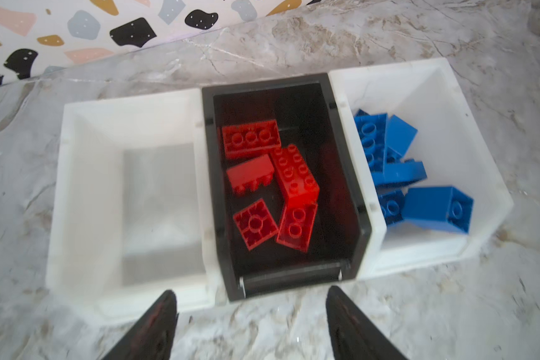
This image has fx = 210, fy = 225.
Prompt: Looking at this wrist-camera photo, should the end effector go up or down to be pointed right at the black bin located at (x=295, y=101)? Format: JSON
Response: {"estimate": "up"}

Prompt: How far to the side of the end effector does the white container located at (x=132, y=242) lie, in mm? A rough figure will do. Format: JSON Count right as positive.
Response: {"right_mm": -127}

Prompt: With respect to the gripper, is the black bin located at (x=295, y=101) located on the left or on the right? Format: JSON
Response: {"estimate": "right"}

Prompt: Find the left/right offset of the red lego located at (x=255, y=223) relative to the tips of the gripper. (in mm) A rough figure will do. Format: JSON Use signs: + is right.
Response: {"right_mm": 7}

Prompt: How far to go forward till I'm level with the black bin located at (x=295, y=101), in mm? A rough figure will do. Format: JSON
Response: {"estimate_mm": 170}

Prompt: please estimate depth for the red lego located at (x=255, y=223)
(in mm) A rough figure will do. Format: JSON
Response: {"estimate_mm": 200}

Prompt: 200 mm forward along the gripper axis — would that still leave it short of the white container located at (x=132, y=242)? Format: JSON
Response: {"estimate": false}

